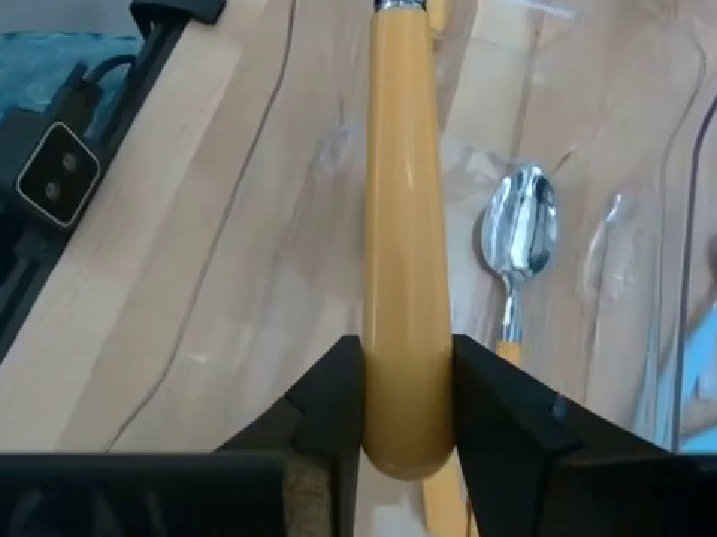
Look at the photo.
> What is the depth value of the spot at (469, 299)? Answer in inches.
10.3 inches
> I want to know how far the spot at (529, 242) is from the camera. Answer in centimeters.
25.6 centimeters
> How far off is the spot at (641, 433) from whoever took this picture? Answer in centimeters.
23.8 centimeters
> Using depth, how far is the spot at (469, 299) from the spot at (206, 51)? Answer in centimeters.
22.8 centimeters
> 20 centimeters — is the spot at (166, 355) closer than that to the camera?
no
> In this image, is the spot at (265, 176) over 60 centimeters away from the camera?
no
